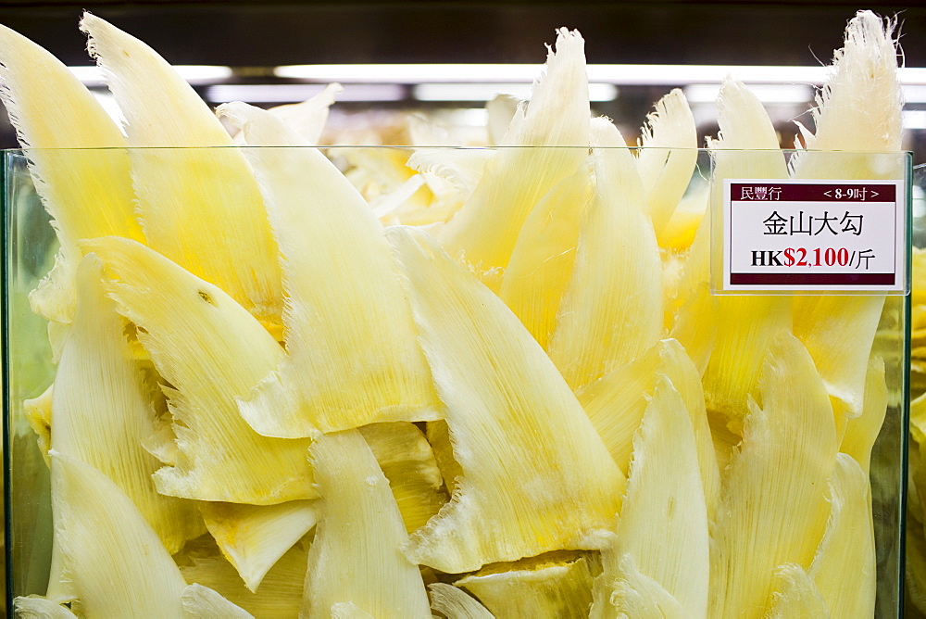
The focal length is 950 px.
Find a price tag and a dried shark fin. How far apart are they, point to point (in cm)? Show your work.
Price tag: pixel (814, 234), depth ≈ 49.4 cm
Dried shark fin: pixel (752, 310), depth ≈ 49.7 cm
Difference across the image ≈ 5.0 cm
Depth difference = 49.7 - 49.4 = 0.3 cm
Distance = √(difference across the image² + depth difference²) = √(5.0² + 0.3²) = 5.0 cm
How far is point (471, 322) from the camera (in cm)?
46.9
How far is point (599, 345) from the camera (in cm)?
48.1
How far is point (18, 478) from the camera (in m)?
0.50
